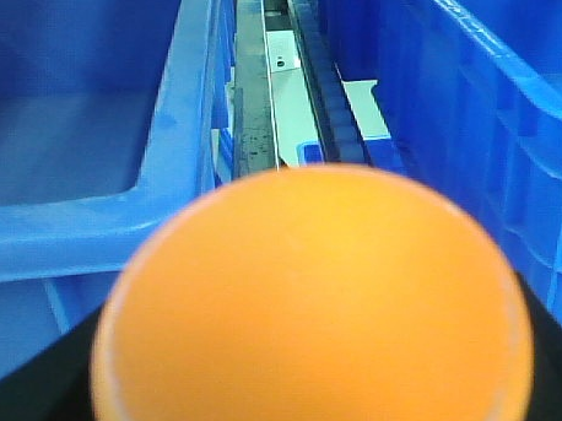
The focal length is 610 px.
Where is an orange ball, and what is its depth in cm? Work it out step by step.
Position in the image: (313, 314)
Opposite edges: (102, 312), (528, 312)
Size in pixels = 528 - 102 = 426 px
Real size: about 5.6 cm
Depth = focal length * real size / size in pixels = 610 * 5.6 / 426 = 8.0 cm
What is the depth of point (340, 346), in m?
0.07
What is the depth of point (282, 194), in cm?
9.1
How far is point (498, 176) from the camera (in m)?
0.33
